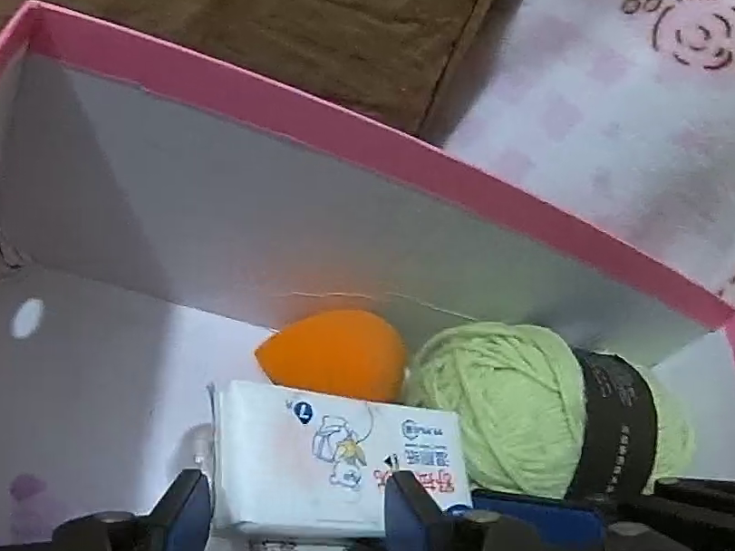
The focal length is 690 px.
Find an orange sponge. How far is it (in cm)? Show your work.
Location: (334, 354)
Edge pixels: (268, 338), (406, 361)
Size in pixels = √((406 − 268)² + (361 − 338)²) = 140 px
Physical size ≈ 5.0 cm
Distance from the camera = focal length × physical size / size in pixels = 690 × 5.0 / 140 = 24.6 cm
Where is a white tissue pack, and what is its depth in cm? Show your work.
Location: (330, 468)
Edge pixels: (332, 540), (344, 397)
Size in pixels = √((344 − 332)² + (540 − 397)²) = 144 px
Physical size ≈ 4.1 cm
Distance from the camera = focal length × physical size / size in pixels = 690 × 4.1 / 144 = 19.6 cm
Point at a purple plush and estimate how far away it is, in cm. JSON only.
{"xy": [31, 495], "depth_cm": 19.5}
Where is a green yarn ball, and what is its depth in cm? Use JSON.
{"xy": [511, 413], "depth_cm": 21.6}
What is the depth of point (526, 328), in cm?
23.5
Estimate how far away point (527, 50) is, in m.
0.233
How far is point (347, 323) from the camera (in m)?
0.237
